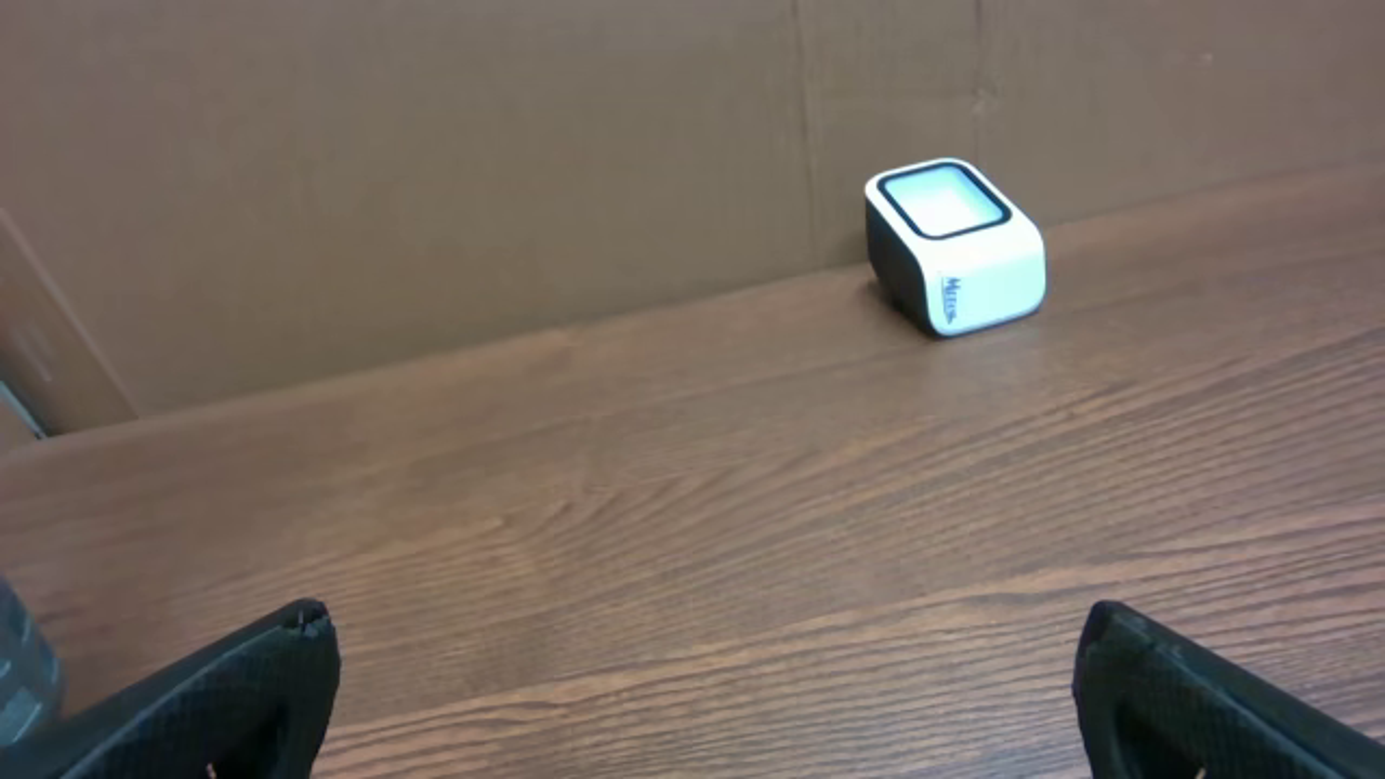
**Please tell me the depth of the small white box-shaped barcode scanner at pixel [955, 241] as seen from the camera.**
0.471 m

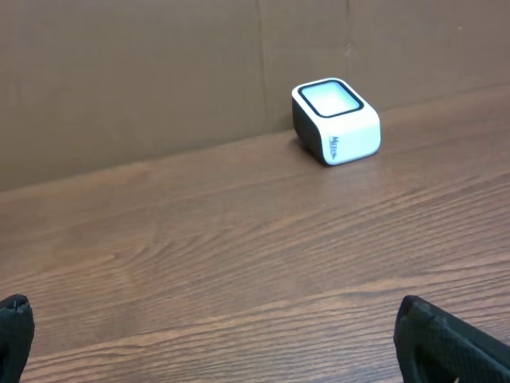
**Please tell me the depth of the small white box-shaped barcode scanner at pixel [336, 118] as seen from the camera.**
0.471 m

